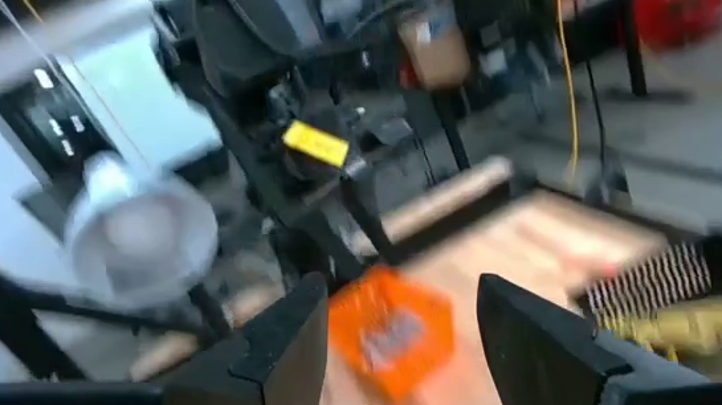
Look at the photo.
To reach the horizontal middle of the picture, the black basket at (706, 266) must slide left.
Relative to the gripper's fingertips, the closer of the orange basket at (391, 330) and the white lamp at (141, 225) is the white lamp.
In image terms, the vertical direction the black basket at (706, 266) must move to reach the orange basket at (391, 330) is down.
